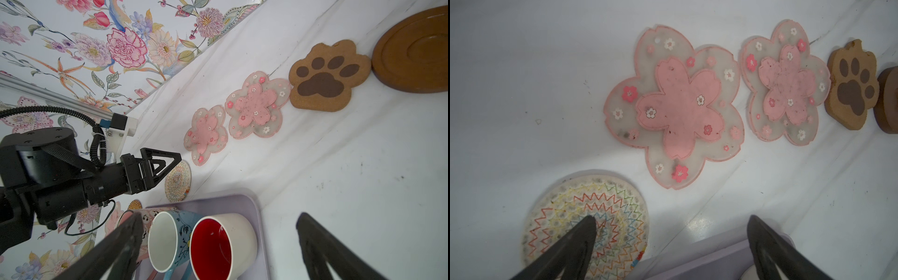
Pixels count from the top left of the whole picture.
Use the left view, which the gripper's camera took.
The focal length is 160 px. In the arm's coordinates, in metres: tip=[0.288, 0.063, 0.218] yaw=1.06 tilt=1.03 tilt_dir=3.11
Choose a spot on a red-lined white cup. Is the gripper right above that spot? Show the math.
Red-lined white cup: at (221, 244)
Spot straight below the gripper: (295, 209)
Error right in the image: about -0.136 m
Error up in the image: about -0.057 m
Image right, in the arm's axes = (cos(yaw), sin(yaw)) = (cos(1.06), sin(1.06)) = (0.489, 0.872)
Image up, in the arm's axes = (-sin(yaw), cos(yaw)) = (-0.872, 0.489)
Move = error right * image right + error up * image up = -0.136 * (0.489, 0.872) + (-0.057) * (-0.872, 0.489) = (-0.017, -0.146) m
New position = tip + move = (0.288, 0.063) + (-0.017, -0.146) = (0.271, -0.083) m
Length of the move = sqrt((-0.017)^2 + (-0.146)^2) = 0.147 m
Lined up (within 0.02 m)? 0.147 >= 0.02, so no
